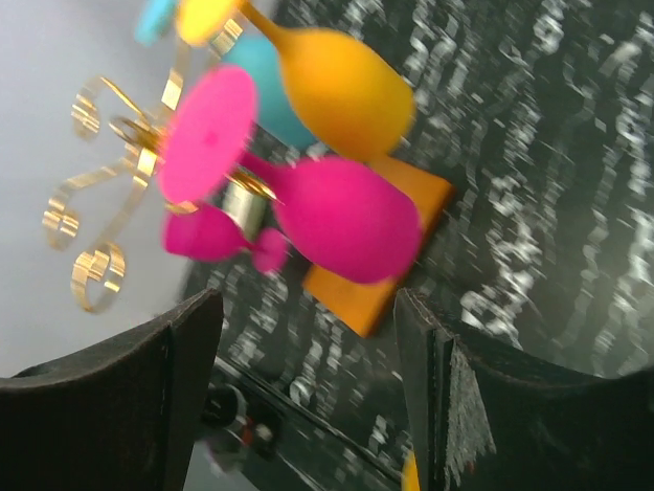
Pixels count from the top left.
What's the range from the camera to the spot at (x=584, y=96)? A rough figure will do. 42cm.
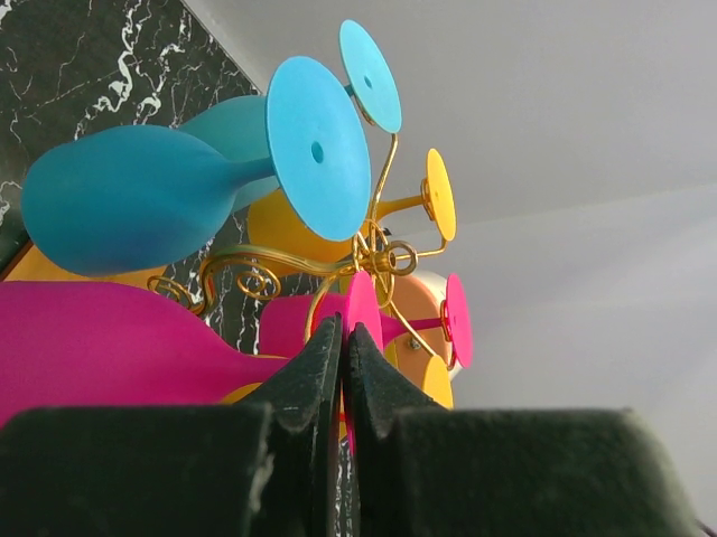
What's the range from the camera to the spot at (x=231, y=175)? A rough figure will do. 20cm.
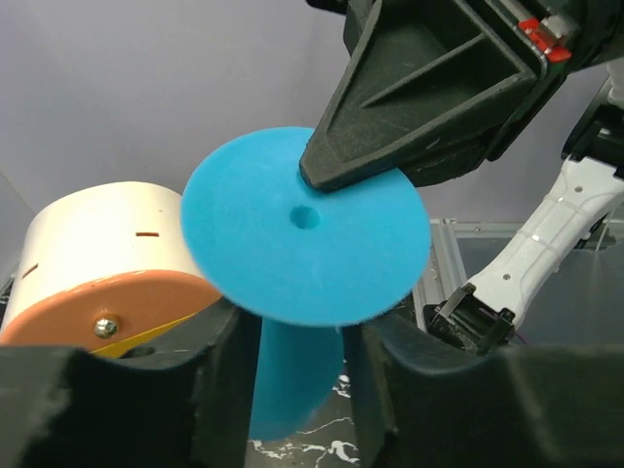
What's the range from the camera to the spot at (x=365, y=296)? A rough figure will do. 10cm.
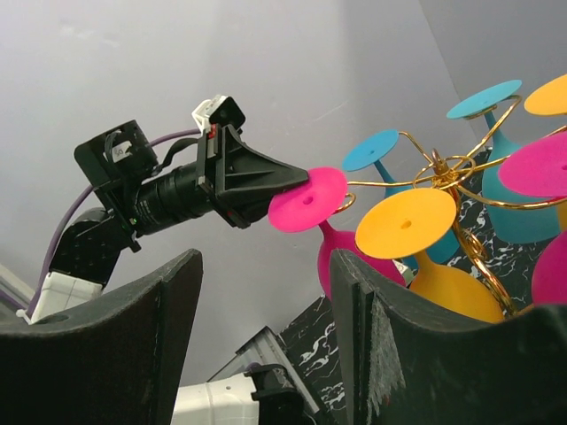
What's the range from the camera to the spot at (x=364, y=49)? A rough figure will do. 77cm.
